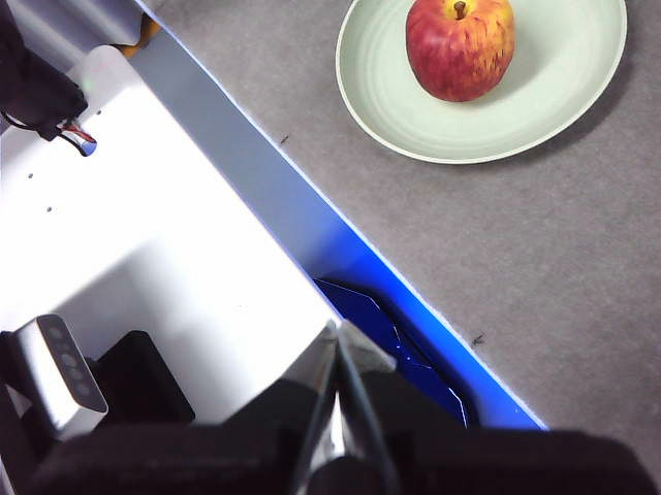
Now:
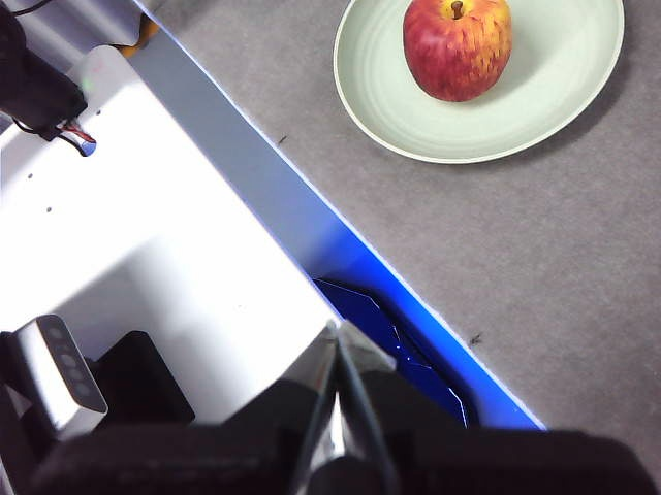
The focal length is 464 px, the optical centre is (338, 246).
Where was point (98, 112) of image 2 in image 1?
[99, 112]
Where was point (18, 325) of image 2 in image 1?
[18, 325]
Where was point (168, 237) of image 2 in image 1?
[169, 237]
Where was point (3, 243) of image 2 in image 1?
[3, 243]
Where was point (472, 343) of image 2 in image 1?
[474, 344]
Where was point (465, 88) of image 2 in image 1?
[467, 88]
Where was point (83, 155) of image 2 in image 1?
[83, 155]
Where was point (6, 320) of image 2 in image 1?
[6, 319]
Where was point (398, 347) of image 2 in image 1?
[398, 346]
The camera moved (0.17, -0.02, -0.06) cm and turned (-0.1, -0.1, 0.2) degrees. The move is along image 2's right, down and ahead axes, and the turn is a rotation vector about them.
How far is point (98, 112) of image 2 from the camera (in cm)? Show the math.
Same point in image 1: (99, 112)
Lens distortion: small
Corrected for the turn = (99, 112) rotated by (0.1, 0.1, -0.2) degrees = (99, 112)
Shift in x = 99 - 98 = 1 px, too small to triangulate
Estimated depth ≈ 46.3 cm
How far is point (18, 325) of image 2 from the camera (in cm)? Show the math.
Same point in image 1: (18, 325)
Lens distortion: small
Corrected for the turn = (18, 325) rotated by (0.1, 0.1, -0.2) degrees = (20, 325)
Shift in x = 20 - 18 = 2 px, too small to triangulate
Estimated depth ≈ 42.1 cm
